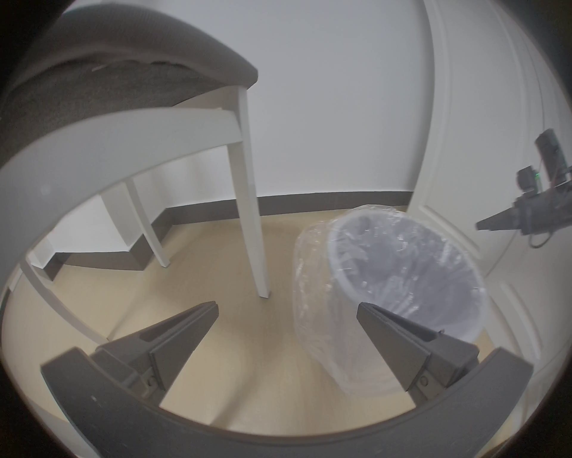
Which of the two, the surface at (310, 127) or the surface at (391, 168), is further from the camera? surface at (391, 168)
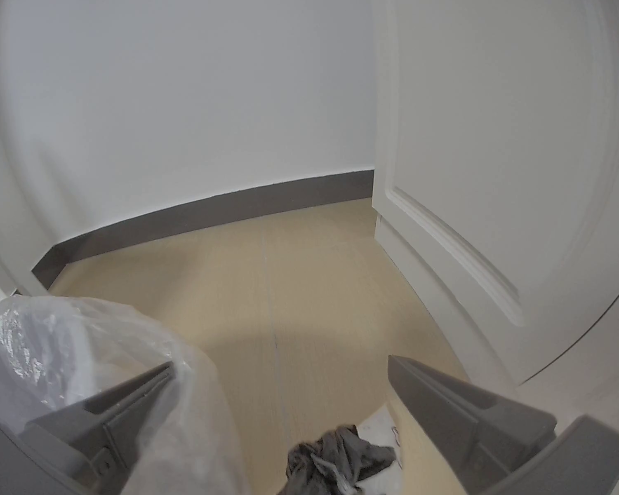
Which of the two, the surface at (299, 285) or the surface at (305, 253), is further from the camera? surface at (305, 253)
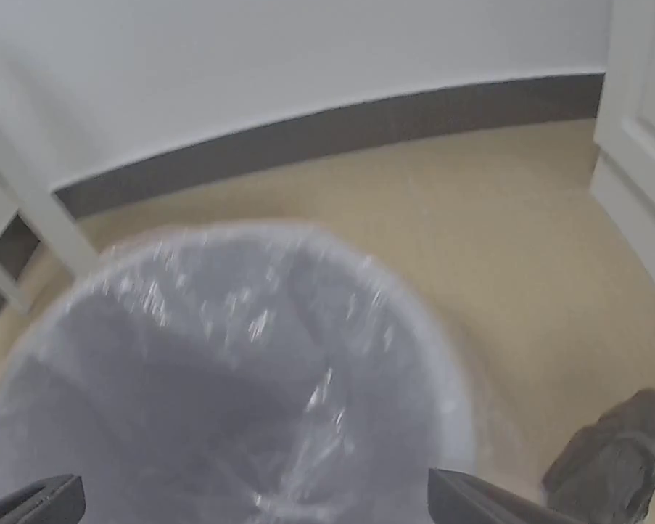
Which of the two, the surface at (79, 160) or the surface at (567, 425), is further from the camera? surface at (79, 160)
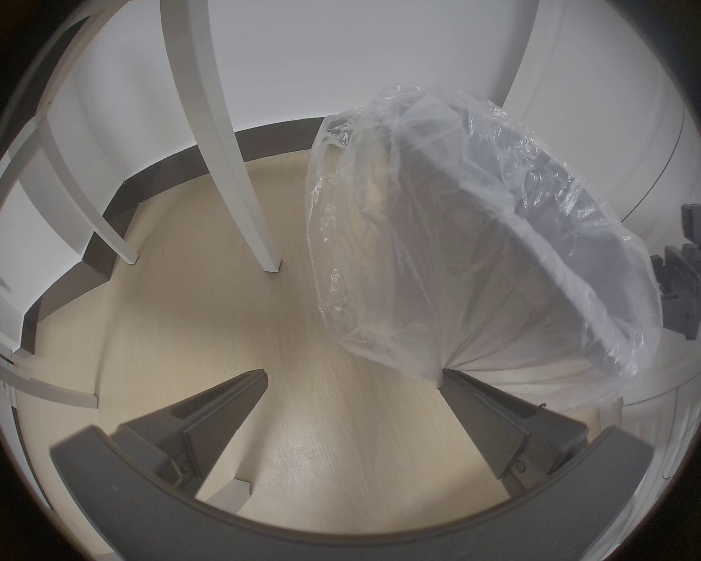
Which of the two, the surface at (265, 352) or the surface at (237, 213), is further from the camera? surface at (265, 352)
